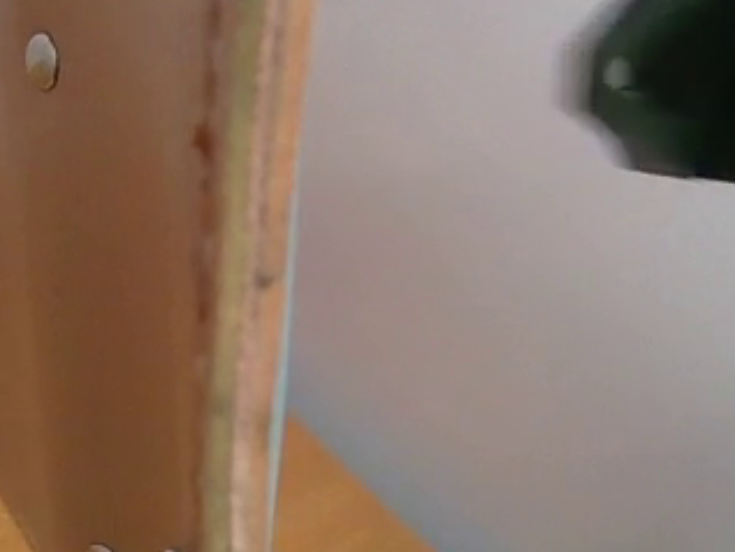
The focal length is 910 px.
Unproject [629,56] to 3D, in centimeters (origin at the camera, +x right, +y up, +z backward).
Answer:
(6.1, 5.2, -22.8)

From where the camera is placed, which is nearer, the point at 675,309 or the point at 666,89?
the point at 666,89

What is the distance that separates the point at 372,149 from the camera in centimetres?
90.6

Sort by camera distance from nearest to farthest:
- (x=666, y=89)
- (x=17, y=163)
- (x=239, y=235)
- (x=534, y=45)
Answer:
(x=239, y=235) < (x=17, y=163) < (x=666, y=89) < (x=534, y=45)

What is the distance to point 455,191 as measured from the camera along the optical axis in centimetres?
87.4

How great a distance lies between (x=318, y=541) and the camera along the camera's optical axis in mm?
742

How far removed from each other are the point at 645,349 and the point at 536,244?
5.03 inches

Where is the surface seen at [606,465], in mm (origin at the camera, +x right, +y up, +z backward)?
(204, -165, -825)

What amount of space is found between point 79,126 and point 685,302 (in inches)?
29.85

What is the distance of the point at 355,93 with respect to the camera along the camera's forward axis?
0.91 metres

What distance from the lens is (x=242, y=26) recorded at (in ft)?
0.22

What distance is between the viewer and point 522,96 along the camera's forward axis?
849 mm

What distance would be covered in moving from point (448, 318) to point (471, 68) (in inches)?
9.17

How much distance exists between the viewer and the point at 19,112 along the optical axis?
0.11 m

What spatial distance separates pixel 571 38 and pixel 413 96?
0.15 m

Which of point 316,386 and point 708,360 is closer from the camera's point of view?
point 708,360

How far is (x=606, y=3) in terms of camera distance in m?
0.81

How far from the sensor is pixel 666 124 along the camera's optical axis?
249mm

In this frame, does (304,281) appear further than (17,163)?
Yes

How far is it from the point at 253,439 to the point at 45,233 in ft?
0.19

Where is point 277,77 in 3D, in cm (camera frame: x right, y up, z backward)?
(-0.7, 1.5, -6.8)

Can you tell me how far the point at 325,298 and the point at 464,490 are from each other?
23.0 cm

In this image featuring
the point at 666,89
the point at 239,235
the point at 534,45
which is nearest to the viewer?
the point at 239,235
